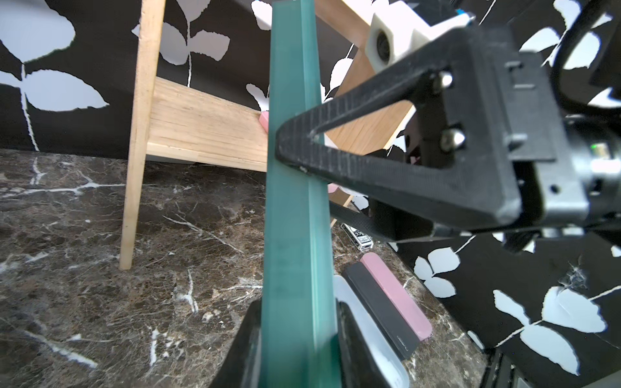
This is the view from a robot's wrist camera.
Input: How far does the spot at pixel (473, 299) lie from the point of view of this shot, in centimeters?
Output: approx. 66.1cm
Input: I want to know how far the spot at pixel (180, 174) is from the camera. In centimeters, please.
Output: approx. 53.2cm
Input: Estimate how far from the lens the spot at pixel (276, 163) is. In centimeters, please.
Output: approx. 9.2cm
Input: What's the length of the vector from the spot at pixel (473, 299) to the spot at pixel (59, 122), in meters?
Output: approx. 1.105m
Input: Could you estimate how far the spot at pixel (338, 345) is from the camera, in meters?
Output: approx. 0.070m
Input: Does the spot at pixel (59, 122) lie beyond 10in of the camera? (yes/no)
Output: yes
